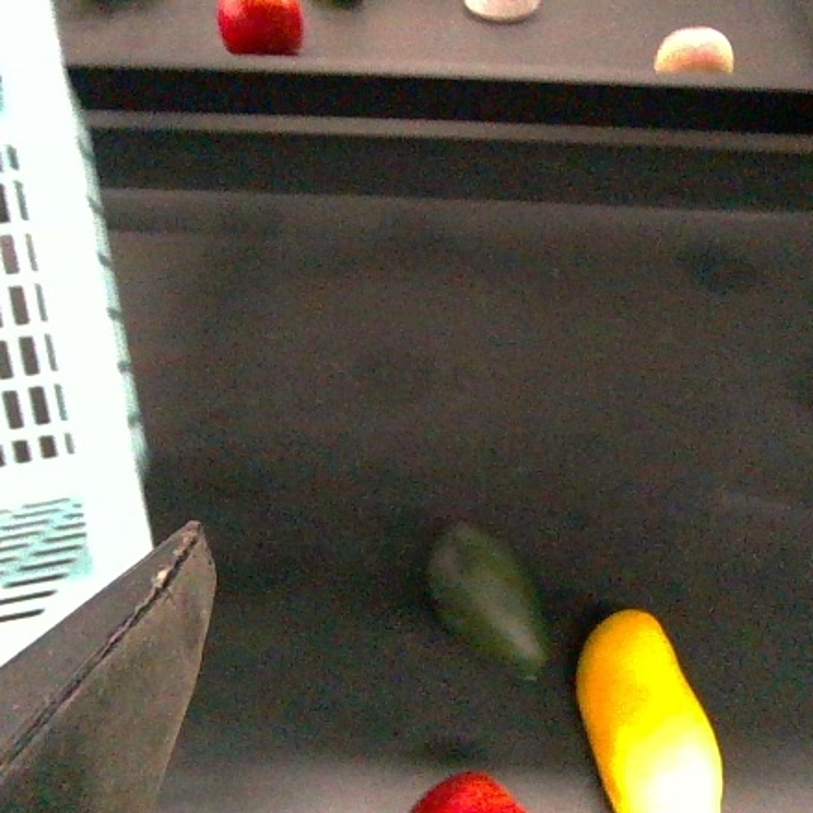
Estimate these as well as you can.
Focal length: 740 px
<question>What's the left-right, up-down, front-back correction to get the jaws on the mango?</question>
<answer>right by 9.8 centimetres, down by 27.0 centimetres and forward by 16.2 centimetres</answer>
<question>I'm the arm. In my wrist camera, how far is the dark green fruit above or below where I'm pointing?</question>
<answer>down by 25.1 centimetres</answer>
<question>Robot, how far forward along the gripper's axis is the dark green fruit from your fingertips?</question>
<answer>22.7 centimetres</answer>
